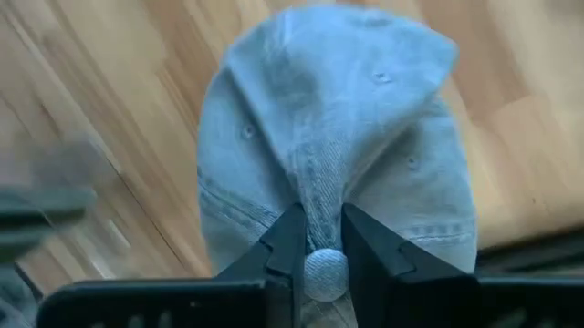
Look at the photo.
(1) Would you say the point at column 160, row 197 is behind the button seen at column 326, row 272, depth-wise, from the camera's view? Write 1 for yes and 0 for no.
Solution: 1
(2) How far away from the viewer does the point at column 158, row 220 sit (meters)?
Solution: 0.328 m
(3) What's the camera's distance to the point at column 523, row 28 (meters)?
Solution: 0.174 m
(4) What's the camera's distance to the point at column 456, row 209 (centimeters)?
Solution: 11.6 cm
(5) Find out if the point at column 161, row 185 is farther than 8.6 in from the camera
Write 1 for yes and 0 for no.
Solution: 1
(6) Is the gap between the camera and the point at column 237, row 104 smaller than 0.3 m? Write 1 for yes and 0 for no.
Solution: 1
